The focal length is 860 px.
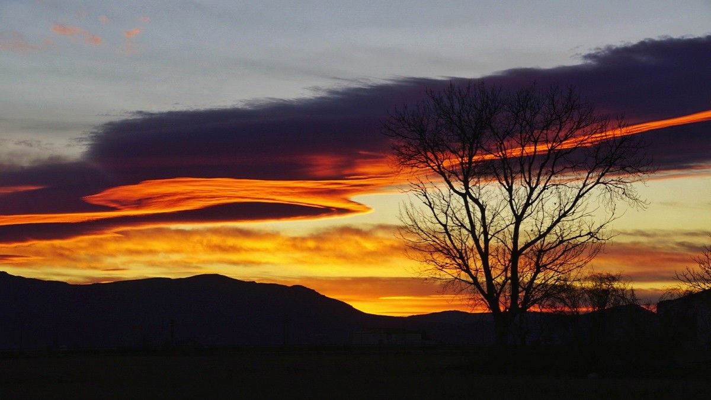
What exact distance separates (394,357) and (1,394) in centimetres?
3451

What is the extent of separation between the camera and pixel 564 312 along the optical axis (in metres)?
68.1

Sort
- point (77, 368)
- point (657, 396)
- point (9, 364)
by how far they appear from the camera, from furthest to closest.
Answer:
point (9, 364)
point (77, 368)
point (657, 396)

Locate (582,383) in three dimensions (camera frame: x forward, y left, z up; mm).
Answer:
(29688, -7814, -6333)

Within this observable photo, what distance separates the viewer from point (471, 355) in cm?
6062

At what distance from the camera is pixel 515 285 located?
120 feet

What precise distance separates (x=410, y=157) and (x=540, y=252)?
722 centimetres

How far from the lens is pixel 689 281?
56281mm

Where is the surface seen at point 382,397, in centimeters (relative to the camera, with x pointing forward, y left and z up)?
(2398, -75, -550)

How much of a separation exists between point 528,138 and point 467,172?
3095mm

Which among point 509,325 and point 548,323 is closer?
point 509,325

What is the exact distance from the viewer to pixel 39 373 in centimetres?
3800

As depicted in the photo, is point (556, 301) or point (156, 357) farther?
point (156, 357)

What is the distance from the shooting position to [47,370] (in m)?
40.2

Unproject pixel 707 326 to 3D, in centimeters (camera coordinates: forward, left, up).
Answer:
(7594, -3101, -1118)

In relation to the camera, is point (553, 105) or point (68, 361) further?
point (68, 361)

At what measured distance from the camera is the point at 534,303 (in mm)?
36344

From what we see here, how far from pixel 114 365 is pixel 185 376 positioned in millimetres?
12988

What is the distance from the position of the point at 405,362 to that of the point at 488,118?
15647mm

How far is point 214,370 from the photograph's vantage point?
39.1 metres

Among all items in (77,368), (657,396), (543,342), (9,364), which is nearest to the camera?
(657,396)

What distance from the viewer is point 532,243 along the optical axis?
36844 mm

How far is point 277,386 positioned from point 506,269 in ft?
42.4
